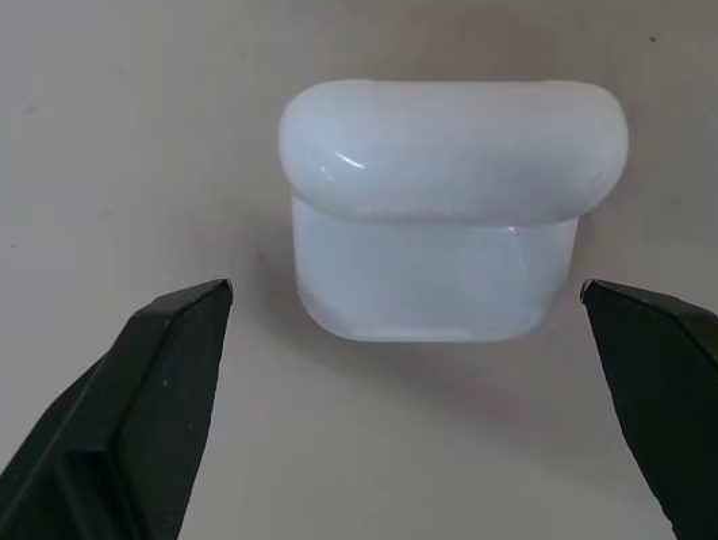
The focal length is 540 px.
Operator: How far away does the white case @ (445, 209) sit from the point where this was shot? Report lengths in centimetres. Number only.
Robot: 7.7
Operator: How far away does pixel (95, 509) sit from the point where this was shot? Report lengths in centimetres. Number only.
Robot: 6.1
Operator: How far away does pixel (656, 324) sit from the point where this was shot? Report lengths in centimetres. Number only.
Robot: 7.9
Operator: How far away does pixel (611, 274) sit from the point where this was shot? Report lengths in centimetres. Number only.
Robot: 10.5
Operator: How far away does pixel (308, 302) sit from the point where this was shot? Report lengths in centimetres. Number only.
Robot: 10.2
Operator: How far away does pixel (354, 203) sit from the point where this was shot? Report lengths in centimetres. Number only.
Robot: 7.8
